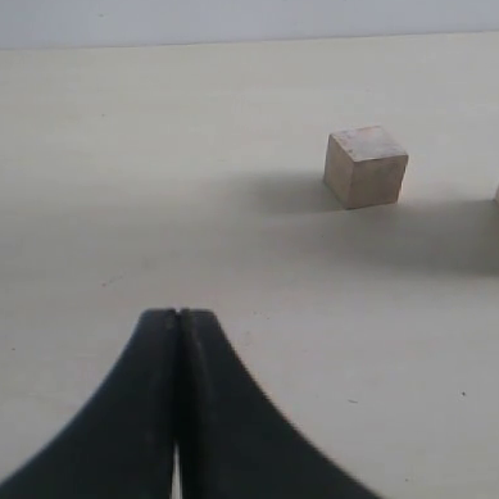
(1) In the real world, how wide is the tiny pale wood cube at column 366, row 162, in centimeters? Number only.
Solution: 5.7
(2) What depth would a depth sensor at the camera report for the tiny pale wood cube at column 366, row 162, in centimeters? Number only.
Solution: 41.6
